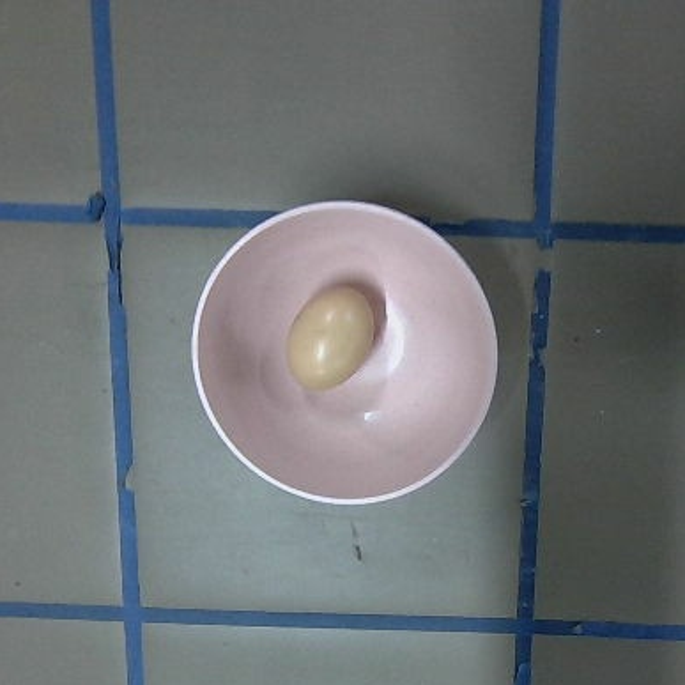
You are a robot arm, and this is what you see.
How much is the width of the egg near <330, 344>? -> Approximately 0.057 m.
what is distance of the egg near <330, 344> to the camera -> Approximately 0.434 m.
